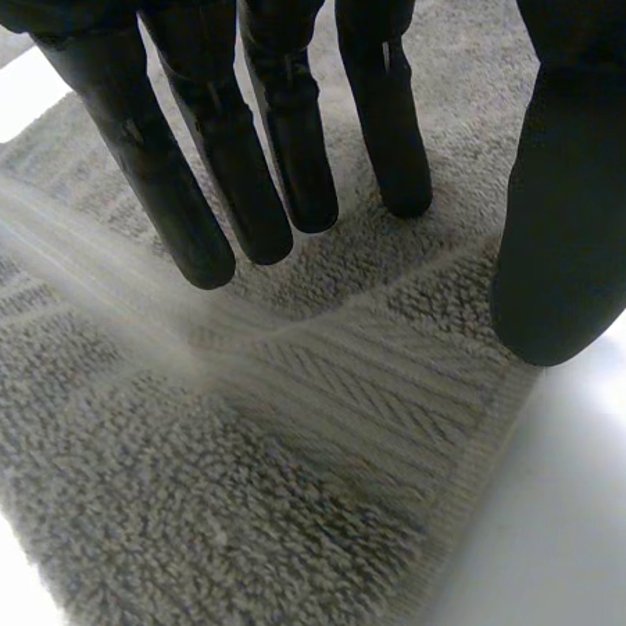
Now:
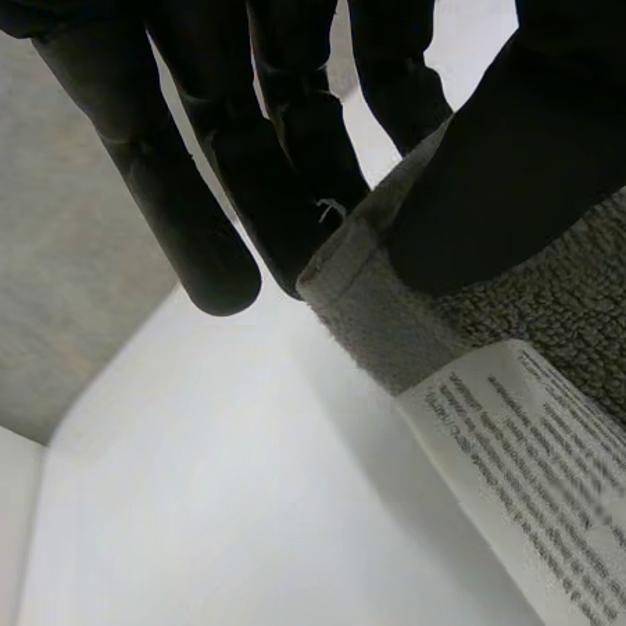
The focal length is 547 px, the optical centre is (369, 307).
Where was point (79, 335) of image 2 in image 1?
out of view
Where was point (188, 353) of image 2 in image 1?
out of view
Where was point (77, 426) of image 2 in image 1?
out of view
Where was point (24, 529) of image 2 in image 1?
out of view
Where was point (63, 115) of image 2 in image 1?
out of view
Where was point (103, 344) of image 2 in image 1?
out of view
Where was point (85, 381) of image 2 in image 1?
out of view
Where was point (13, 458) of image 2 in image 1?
out of view
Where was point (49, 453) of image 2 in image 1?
out of view
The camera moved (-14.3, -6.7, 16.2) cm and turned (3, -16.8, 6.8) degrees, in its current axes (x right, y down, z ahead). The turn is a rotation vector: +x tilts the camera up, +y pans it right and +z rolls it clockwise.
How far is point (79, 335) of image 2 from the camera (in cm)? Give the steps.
In image 1: out of view, so can't triangulate
Depth ≈ 53.5 cm
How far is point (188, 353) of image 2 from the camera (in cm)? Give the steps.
In image 1: out of view, so can't triangulate
Depth ≈ 42.4 cm
